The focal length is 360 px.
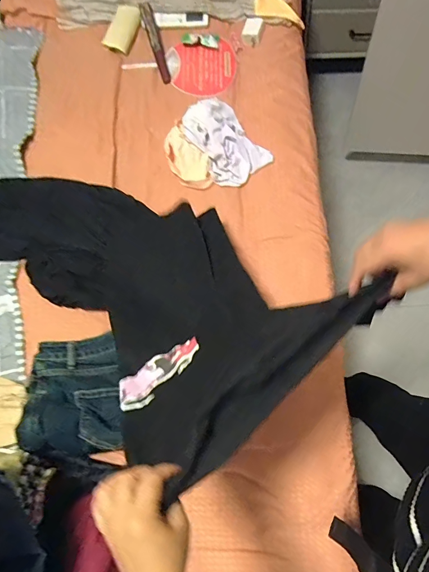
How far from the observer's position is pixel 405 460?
0.617 m

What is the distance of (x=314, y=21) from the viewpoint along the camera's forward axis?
170.7 centimetres

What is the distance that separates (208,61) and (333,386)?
1.030m

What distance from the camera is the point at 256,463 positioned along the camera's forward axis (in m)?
0.689

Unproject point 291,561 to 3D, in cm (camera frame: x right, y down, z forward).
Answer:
(14.5, 52.8, 60.3)

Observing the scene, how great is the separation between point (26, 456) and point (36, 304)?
1.169 ft

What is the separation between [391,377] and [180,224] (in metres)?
1.065

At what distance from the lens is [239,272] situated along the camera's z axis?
69.7 centimetres

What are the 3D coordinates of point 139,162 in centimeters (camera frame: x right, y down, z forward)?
(-18.6, -31.6, 106.3)

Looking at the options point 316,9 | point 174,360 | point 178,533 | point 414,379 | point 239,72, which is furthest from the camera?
point 316,9

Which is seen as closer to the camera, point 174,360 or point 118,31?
point 174,360

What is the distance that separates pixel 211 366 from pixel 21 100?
1.040 m

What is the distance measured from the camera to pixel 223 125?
3.279ft

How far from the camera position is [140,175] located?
1043mm

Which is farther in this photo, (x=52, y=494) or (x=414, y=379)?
(x=414, y=379)

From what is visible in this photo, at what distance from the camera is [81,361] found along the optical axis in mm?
774

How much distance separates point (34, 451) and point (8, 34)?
126.0 centimetres

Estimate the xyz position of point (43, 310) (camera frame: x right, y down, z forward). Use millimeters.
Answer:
(-381, 67, 892)

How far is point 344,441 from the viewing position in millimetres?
672

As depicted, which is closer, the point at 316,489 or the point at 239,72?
the point at 316,489

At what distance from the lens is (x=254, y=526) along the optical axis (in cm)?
64.3

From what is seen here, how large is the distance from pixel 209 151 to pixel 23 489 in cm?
82.9

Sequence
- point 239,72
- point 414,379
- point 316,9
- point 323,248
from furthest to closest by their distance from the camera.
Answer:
point 316,9 → point 414,379 → point 239,72 → point 323,248
